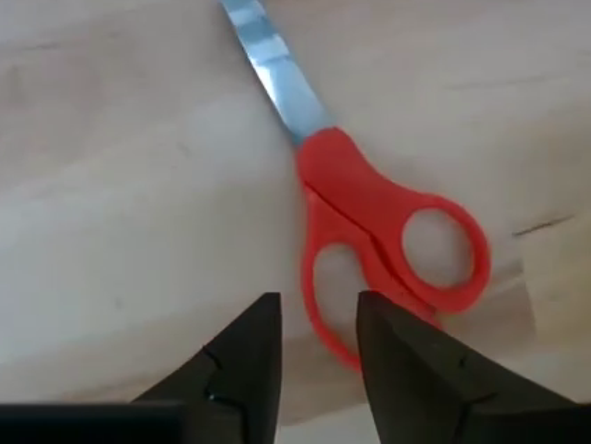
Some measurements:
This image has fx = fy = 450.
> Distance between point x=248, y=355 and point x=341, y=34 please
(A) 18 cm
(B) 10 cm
(B) 10 cm
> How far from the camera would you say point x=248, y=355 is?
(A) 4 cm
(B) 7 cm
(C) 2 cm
(B) 7 cm
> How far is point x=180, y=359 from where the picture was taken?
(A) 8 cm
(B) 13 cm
(B) 13 cm
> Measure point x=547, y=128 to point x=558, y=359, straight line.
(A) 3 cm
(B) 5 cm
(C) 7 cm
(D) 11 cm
(C) 7 cm
